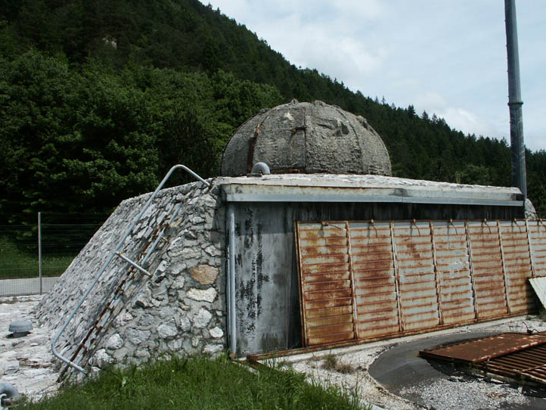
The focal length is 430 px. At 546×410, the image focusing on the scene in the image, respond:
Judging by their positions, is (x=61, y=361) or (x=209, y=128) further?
(x=209, y=128)

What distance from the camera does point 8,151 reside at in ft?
75.0

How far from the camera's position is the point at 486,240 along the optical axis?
773 centimetres

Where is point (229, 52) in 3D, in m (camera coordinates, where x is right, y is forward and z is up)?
(-5.56, 55.43, 19.52)

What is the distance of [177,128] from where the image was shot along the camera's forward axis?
2622 cm

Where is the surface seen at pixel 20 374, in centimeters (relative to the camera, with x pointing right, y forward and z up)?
(-331, 574, -222)

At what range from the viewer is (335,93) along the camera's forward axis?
71.9m

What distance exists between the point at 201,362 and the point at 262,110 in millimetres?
5774

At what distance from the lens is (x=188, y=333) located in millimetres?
5382

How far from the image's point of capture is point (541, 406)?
3.82 meters

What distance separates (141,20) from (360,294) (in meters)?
55.1

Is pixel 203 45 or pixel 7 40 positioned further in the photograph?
pixel 203 45

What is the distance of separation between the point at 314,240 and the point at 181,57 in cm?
4866

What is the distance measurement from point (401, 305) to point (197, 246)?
125 inches

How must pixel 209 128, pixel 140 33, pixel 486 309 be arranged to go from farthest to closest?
1. pixel 140 33
2. pixel 209 128
3. pixel 486 309

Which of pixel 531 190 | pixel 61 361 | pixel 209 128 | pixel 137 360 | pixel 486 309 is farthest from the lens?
pixel 531 190

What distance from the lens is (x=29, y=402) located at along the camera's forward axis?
4.06 m

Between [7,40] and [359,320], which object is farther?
[7,40]

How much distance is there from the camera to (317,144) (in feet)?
26.5

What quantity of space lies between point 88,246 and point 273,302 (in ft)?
23.1

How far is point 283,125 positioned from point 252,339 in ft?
13.9

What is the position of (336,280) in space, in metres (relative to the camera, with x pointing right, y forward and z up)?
(0.89, 6.03, -1.05)

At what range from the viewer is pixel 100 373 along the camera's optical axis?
467cm
